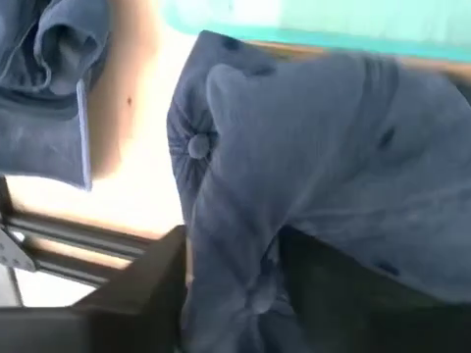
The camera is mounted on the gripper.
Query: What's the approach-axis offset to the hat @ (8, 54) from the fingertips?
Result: 6.6 inches
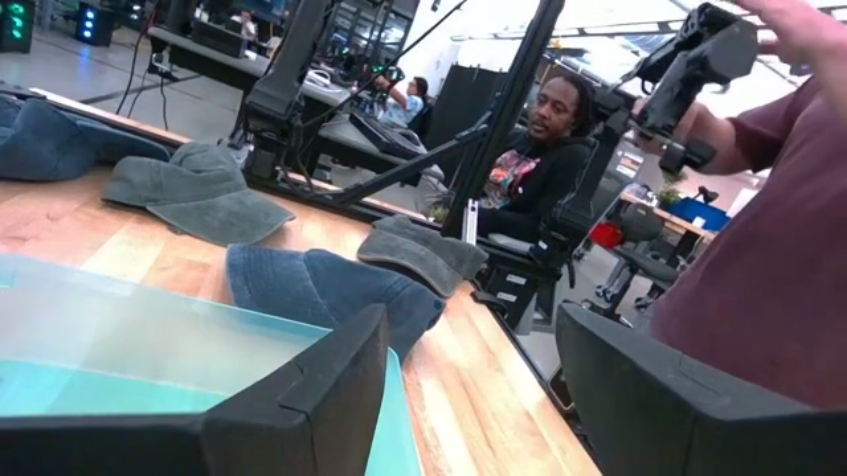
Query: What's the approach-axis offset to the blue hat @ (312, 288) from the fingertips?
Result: 10.7 inches
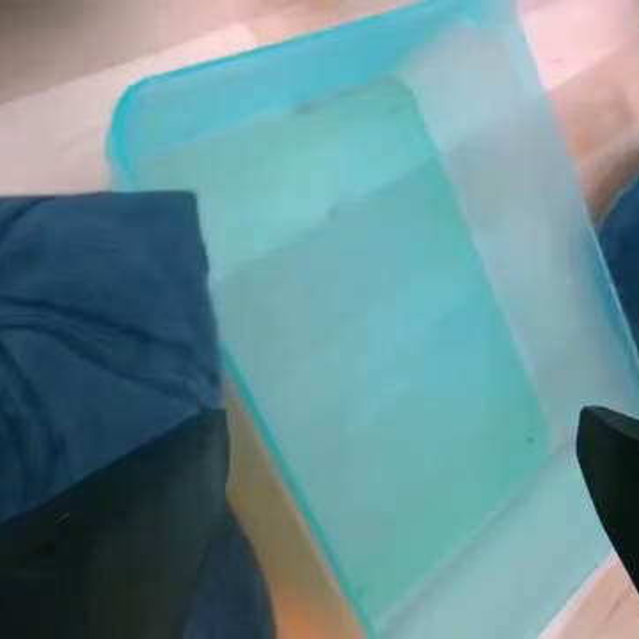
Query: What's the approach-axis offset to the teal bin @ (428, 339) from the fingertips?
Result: 7.2 inches
